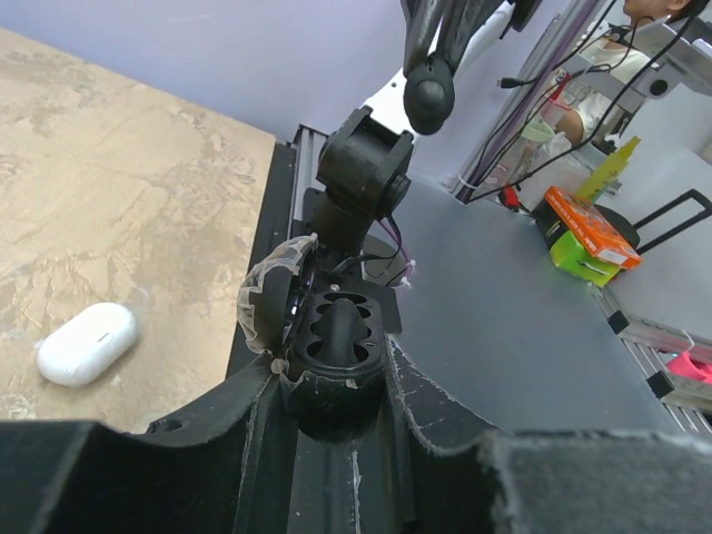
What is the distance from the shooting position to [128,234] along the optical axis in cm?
38.8

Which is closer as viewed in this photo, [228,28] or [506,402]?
[506,402]

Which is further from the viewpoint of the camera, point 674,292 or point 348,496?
point 674,292

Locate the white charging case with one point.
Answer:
(86,344)

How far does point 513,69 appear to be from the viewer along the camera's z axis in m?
0.665

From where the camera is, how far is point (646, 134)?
2526 millimetres

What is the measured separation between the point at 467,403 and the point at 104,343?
0.309 metres

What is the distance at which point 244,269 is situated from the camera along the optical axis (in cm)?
42.2

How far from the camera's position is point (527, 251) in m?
0.734

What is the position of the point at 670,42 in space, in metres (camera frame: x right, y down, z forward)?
(0.338, -0.250, 0.472)

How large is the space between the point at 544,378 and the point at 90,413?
440mm

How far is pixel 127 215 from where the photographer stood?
15.94 inches

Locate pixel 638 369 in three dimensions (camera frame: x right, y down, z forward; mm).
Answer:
(387, 140, 604)

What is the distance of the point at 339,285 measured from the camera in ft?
1.490

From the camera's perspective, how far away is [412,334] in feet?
1.474

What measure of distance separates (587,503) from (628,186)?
9.943 ft

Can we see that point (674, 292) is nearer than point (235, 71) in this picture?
No

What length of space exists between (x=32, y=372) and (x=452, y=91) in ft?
0.981
